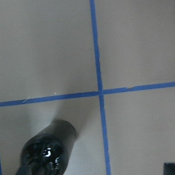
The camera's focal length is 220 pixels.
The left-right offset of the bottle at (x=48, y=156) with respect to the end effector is 5.5 centimetres left.
